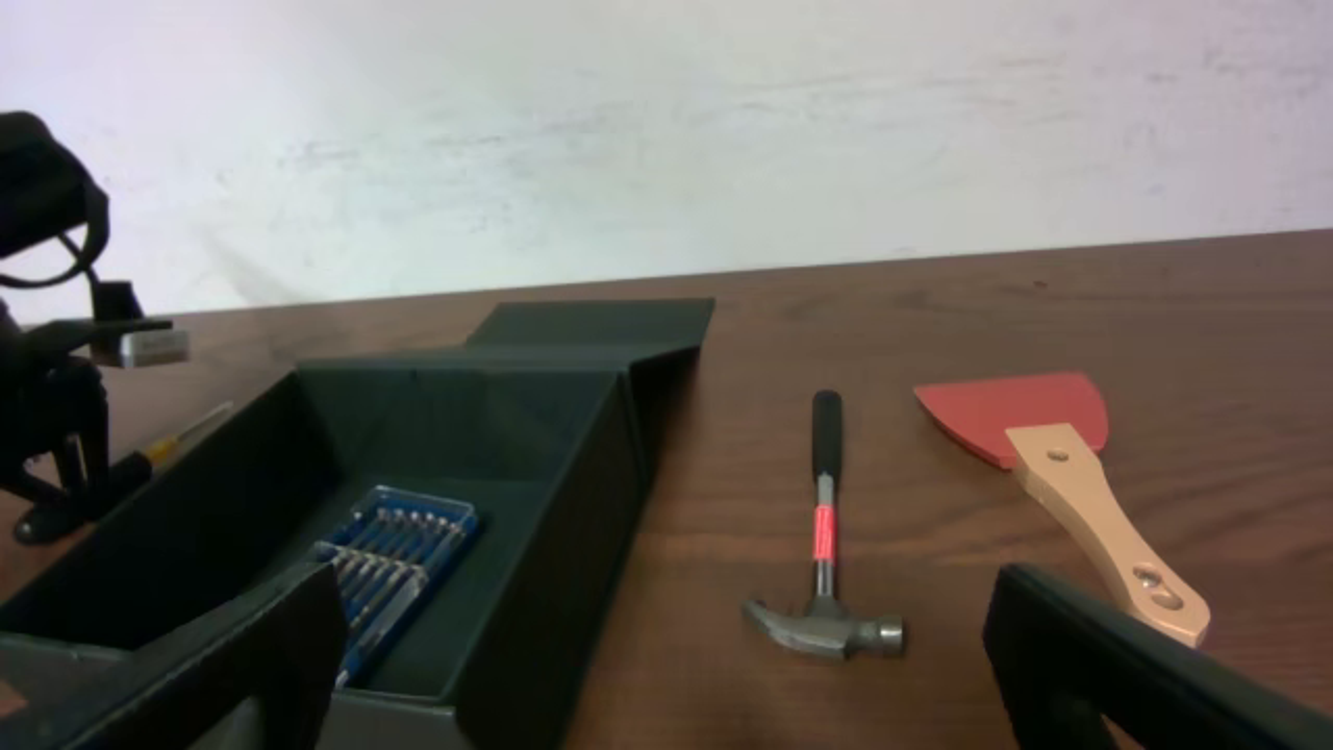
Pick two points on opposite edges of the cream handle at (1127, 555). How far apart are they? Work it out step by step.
Real size: about 12.6 cm
Endpoints: (1025, 428), (1198, 644)
Size in the image = sqrt((1198 - 1025)^2 + (644 - 428)^2) = 277 px
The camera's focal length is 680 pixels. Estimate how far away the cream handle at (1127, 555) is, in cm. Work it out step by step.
Depth = focal length * real size / size in the image = 680 * 12.6 / 277 = 30.9 cm
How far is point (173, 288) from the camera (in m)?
0.711
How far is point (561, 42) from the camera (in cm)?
52.8
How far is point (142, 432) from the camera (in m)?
0.504
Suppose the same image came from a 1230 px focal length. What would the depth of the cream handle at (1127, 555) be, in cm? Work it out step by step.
Depth = focal length * real size / size in the image = 1230 * 12.6 / 277 = 55.9 cm
